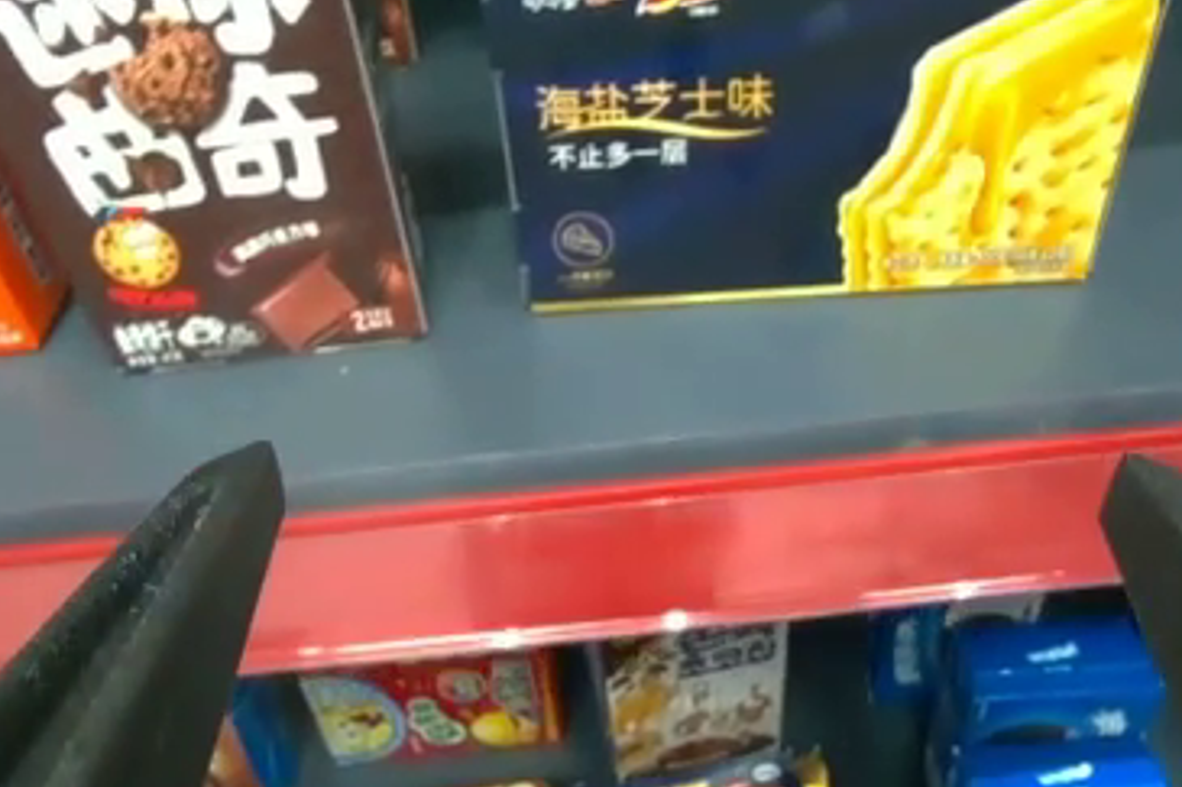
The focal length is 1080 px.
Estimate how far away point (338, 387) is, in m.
0.292
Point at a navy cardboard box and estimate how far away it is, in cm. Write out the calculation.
Position in the image: (824, 111)
Edges: (503, 131), (1128, 131)
Span in pixels = 1128 - 503 = 625 px
Real span ≈ 15.9 cm
Depth = focal length * real span / span in pixels = 1080 * 15.9 / 625 = 27.5 cm
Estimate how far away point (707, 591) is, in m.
0.273
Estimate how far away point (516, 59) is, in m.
0.255
